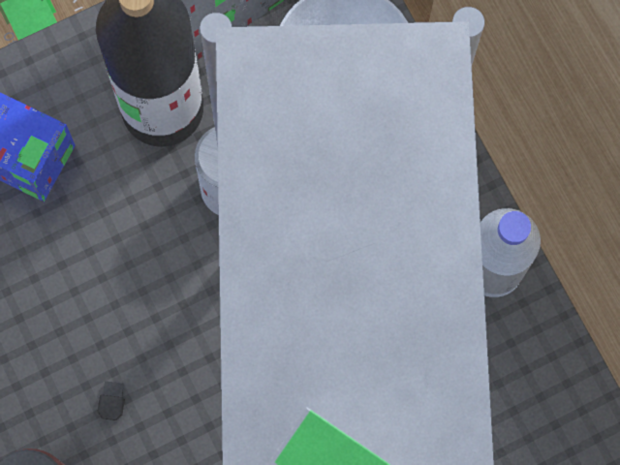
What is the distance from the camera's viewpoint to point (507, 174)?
2.40 meters

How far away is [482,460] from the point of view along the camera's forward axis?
1014mm

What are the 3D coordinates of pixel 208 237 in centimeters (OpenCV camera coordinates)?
(-10.6, 0.6, 170.6)

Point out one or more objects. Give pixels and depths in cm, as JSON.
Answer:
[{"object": "plug", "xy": [111, 401], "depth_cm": 165.2}]

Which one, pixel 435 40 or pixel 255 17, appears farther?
pixel 255 17

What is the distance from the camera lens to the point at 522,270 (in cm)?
159.3

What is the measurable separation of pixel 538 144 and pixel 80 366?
78.1cm

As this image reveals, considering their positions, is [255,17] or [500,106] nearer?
[255,17]

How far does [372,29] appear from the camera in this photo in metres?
1.08

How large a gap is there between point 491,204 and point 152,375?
1.297 ft

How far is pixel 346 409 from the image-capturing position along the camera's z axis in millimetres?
1021

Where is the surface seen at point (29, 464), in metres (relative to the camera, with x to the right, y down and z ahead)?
(-0.257, 0.213, 1.500)

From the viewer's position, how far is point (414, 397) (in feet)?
3.36

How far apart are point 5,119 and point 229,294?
690mm

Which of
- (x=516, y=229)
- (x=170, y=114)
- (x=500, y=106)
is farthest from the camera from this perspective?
(x=500, y=106)

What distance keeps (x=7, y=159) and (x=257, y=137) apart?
64.5cm

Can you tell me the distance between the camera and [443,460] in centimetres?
101.4

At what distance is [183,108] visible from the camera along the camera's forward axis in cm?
164.3
